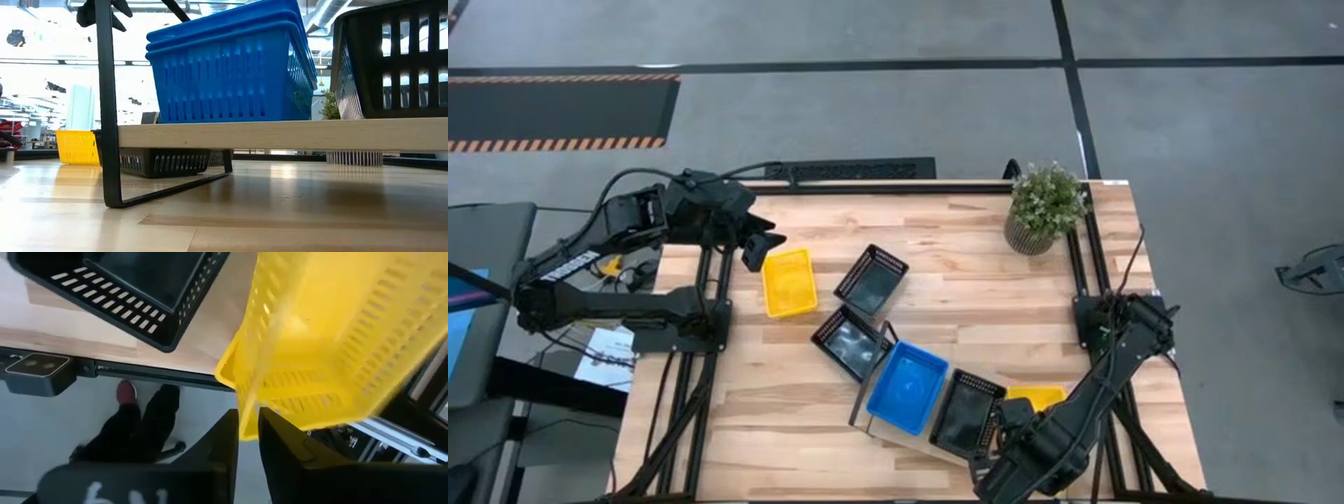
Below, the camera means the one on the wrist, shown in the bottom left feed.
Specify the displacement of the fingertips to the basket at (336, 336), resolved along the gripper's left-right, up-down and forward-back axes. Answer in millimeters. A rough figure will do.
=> right by 95 millimetres / up by 18 millimetres / forward by 120 millimetres
